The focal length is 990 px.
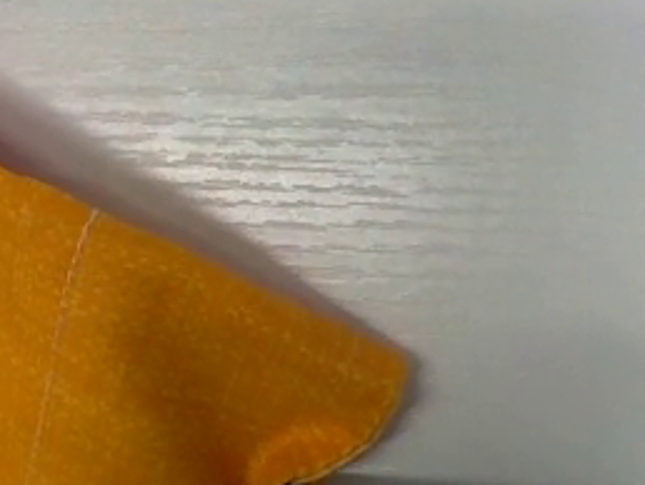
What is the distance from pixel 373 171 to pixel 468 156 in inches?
0.51

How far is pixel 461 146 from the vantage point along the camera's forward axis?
0.444 feet

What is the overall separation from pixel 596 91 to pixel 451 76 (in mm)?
19

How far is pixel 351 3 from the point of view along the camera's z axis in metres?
0.138

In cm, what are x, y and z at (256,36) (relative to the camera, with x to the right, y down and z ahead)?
(-0.9, -2.8, 14.2)

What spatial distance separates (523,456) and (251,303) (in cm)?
4.3

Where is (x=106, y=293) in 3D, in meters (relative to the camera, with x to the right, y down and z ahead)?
(-0.031, 0.007, 0.142)

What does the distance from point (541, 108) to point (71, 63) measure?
0.223ft

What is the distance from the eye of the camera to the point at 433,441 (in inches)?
5.42

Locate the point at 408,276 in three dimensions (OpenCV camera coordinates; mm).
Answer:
(12, 5, 138)

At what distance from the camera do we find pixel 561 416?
13.3 cm

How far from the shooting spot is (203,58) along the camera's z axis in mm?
144

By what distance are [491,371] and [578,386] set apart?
0.039 feet

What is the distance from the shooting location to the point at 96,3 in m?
0.148

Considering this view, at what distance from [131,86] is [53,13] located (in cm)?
1.6

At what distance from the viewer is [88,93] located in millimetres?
149

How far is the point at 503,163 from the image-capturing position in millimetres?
134

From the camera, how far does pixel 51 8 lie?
150 millimetres
